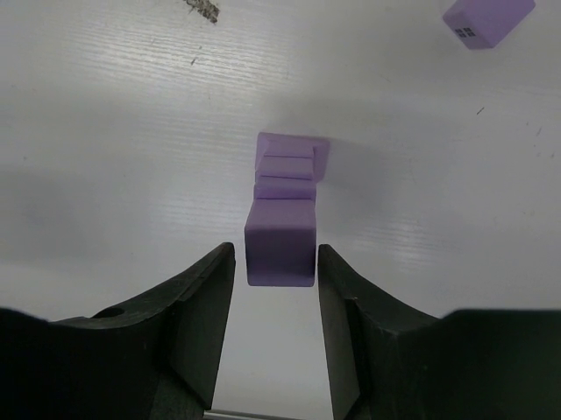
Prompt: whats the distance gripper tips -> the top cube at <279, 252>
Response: 0.014 metres

